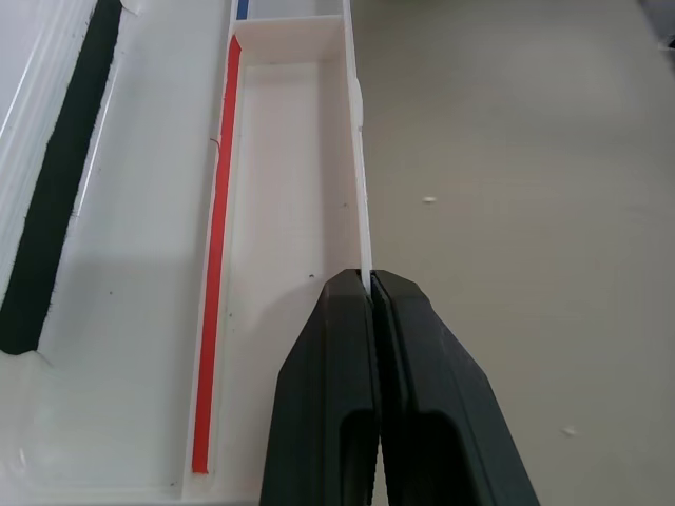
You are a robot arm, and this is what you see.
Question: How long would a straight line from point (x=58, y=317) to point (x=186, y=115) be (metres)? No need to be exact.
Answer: roughly 0.07 metres

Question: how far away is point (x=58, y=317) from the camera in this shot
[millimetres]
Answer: Roughly 105 millimetres.

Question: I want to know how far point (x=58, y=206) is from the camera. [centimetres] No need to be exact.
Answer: Estimated at 11 centimetres.

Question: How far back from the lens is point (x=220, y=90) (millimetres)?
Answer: I'd say 136 millimetres.

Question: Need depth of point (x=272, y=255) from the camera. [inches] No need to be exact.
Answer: 4 inches.

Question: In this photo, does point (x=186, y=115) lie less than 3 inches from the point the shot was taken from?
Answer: no

